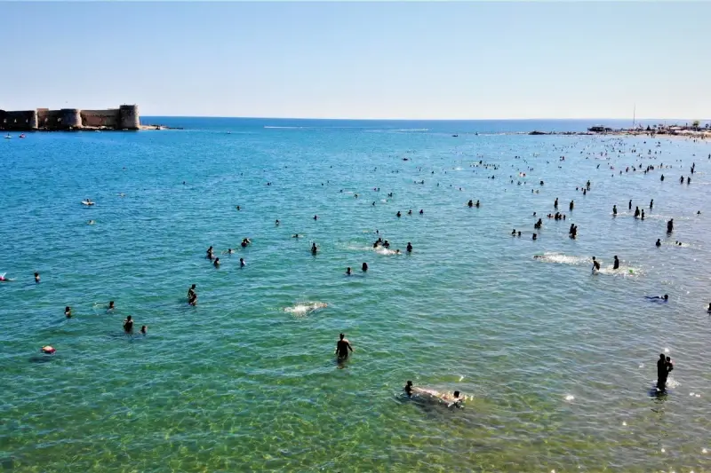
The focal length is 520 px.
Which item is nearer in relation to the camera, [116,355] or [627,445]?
[627,445]

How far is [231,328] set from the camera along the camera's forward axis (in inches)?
1302

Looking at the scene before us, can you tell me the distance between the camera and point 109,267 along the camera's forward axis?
44938 mm

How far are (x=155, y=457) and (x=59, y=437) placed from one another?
4.69m

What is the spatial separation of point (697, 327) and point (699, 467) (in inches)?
636

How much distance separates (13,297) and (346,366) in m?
26.0

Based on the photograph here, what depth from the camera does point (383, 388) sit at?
86.4ft

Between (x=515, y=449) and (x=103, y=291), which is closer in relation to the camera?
(x=515, y=449)

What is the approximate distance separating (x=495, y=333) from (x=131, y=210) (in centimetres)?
5518

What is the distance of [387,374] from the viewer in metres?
27.7

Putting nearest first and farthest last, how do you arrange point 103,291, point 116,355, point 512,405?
1. point 512,405
2. point 116,355
3. point 103,291

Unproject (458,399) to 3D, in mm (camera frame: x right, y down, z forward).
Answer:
(4939, 7869, 24953)

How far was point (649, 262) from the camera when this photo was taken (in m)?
48.2

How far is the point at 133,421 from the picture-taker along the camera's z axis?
76.1 feet

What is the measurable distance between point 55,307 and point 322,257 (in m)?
22.3

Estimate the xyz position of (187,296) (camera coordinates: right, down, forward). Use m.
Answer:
(-12.33, 4.45, 38.16)

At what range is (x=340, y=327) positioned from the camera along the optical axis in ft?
110

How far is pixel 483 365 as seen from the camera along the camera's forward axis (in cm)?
2866

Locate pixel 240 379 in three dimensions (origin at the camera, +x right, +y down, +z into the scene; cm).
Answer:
(-600, 745, 2702)

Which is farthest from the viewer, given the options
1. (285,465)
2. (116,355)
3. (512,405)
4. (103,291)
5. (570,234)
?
(570,234)

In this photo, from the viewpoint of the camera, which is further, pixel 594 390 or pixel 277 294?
pixel 277 294

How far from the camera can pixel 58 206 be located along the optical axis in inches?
2847

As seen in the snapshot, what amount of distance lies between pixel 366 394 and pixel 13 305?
87.4 feet
